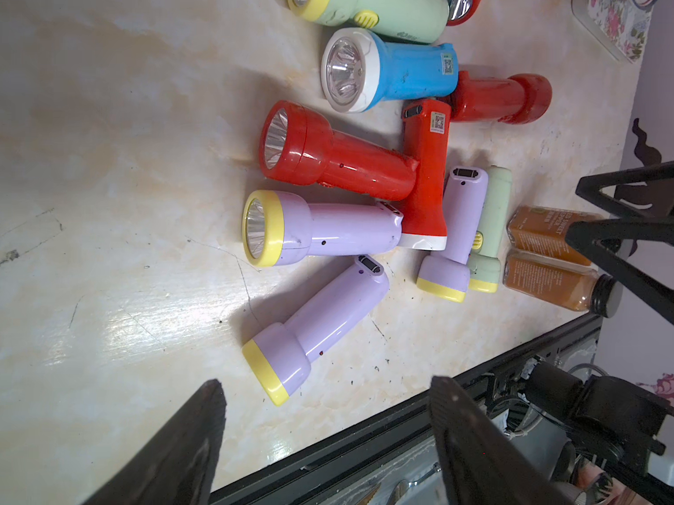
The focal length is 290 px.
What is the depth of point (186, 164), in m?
0.180
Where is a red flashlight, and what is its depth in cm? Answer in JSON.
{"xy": [512, 99], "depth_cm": 27.8}
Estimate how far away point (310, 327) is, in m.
0.211
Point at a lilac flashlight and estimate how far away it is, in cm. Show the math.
Position in the image: (445, 273)
Edges: (438, 295), (477, 168)
Apparent span = √((477 - 438)² + (295 - 168)²) = 133 px
Real span ≈ 11.9 cm
Depth = focal length · real span / apparent span = 290 · 11.9 / 133 = 25.9 cm
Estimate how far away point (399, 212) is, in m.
0.236
